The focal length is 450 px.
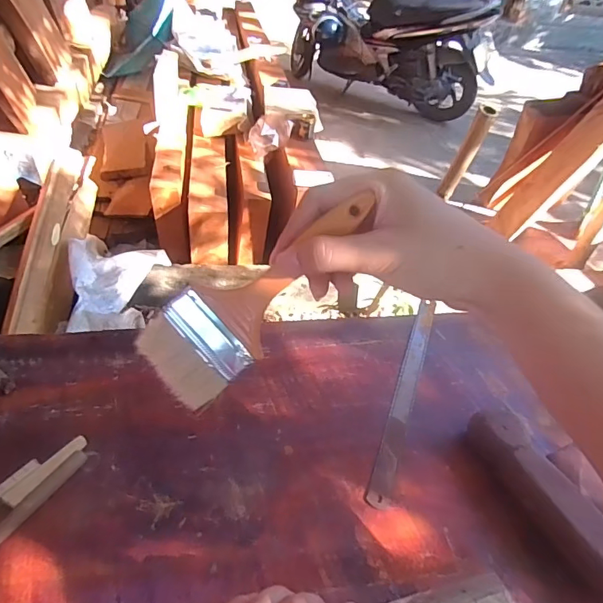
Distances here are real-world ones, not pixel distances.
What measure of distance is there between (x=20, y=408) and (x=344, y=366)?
33.3cm

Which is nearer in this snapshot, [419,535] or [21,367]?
[419,535]

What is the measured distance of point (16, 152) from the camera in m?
1.892

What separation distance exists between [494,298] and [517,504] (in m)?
0.245

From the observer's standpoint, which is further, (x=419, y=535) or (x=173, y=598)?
(x=419, y=535)

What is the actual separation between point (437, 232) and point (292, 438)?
0.256 m

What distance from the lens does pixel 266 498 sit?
15.29 inches

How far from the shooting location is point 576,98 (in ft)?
7.553

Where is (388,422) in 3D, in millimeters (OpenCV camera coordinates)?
(85, 121, 461)

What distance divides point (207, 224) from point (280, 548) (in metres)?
1.438

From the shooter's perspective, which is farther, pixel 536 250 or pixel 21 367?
pixel 536 250

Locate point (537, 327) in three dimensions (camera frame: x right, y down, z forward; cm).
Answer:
(12.5, 1.4, 25.5)

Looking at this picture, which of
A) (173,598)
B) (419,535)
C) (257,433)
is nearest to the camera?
(173,598)

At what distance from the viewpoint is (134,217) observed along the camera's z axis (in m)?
2.028

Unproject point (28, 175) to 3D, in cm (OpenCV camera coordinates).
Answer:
(-123.8, -57.3, 192.4)

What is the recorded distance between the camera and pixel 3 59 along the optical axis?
2.006 m

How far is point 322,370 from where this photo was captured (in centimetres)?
50.1

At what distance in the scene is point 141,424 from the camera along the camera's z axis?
1.383ft

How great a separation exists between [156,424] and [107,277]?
1231 millimetres

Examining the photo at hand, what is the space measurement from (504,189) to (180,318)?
263.7cm

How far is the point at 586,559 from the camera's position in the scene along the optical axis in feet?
1.216

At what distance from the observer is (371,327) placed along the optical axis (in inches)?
22.49

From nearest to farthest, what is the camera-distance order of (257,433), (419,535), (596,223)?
(419,535)
(257,433)
(596,223)
